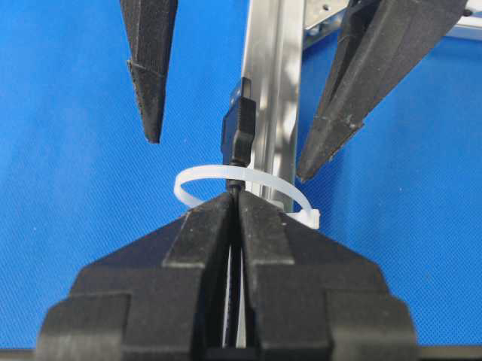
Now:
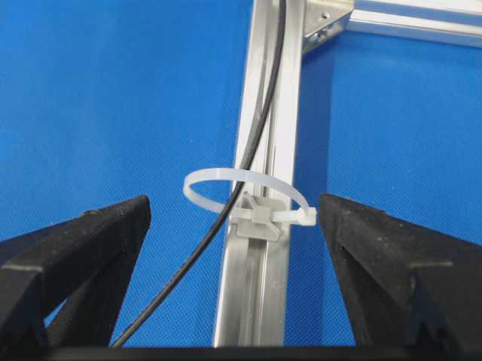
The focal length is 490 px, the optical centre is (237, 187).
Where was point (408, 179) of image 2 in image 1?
[416, 179]
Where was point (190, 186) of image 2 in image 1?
[182, 185]
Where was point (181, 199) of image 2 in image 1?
[173, 200]
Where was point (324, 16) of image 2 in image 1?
[326, 8]
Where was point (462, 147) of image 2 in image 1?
[472, 144]
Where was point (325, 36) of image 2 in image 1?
[326, 30]
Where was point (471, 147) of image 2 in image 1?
out of view
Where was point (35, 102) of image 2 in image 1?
[19, 100]
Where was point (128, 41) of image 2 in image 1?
[118, 36]
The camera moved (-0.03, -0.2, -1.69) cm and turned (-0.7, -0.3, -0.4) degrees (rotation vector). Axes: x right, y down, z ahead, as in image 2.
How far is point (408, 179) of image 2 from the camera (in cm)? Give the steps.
In image 1: (416, 179)
Lens distortion: small
With the camera's turn undone = (416, 179) rotated by (0.7, 0.3, 0.4) degrees = (419, 174)
Parallax in x = 419 - 408 = 11 px
Pixels from centre = 419 - 237 = 182 px
Depth = (focal length * move right - pixels from centre * move ahead) / parallax = (490 * (-0.03) - 182 * (-1.69)) / 11 = (-14.7 - (-307.58)) / 11 = 292.88 / 11 = 26.6 cm
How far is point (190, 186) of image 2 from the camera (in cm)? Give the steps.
In image 1: (182, 185)
Lens distortion: small
With the camera's turn undone = (182, 185) rotated by (0.7, 0.3, 0.4) degrees = (185, 179)
Parallax in y = 179 - 186 = -7 px, too small to triangulate
Depth: about 26.2 cm
